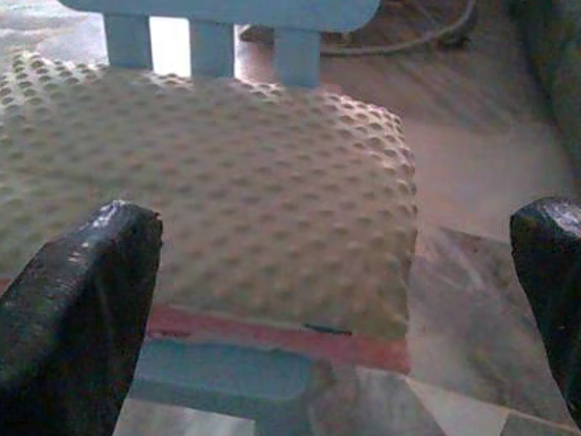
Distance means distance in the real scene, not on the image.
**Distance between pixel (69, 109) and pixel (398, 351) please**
13.3 inches

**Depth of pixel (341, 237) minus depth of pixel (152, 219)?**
10.6 inches

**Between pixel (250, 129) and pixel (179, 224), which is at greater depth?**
pixel (250, 129)

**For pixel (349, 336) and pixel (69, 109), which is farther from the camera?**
pixel (69, 109)

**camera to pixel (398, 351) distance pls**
14.3 inches

